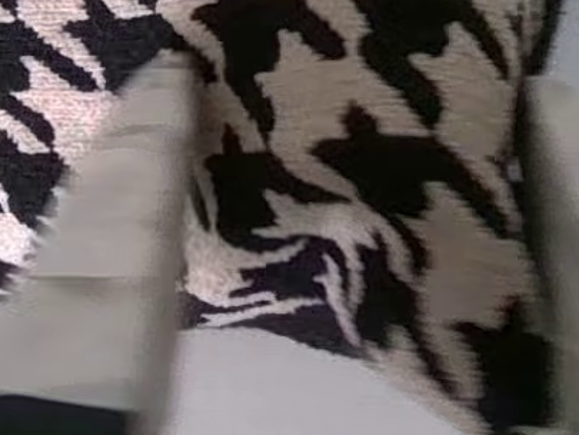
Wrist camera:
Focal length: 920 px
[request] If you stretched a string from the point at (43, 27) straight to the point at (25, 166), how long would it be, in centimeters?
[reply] 2.3
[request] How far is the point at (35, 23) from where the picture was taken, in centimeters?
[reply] 14.0
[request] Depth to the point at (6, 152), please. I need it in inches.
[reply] 5.8
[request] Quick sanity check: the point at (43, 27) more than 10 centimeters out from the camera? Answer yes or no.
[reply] Yes
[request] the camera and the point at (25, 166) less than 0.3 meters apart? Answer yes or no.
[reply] Yes
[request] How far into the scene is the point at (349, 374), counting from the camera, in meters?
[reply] 0.214
